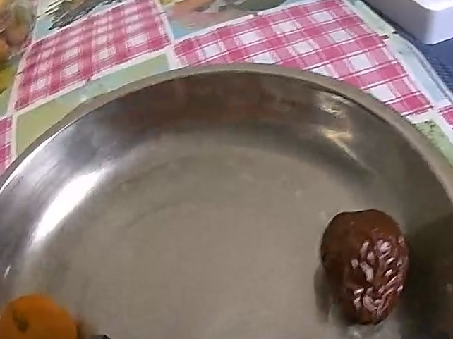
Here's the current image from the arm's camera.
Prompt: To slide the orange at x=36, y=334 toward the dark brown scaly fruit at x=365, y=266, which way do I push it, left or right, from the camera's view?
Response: Right

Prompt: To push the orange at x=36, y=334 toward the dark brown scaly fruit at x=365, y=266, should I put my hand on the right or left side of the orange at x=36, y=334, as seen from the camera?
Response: Left

